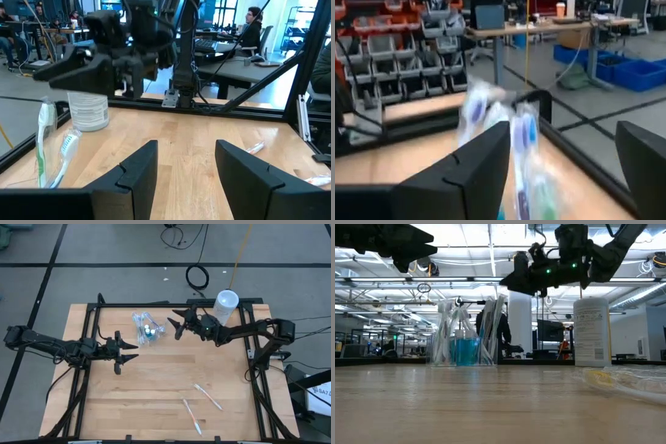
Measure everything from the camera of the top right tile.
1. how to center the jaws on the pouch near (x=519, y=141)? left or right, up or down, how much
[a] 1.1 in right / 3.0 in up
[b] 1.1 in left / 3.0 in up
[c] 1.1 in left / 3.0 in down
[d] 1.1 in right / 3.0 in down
c
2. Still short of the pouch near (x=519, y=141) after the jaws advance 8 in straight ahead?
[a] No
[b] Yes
a
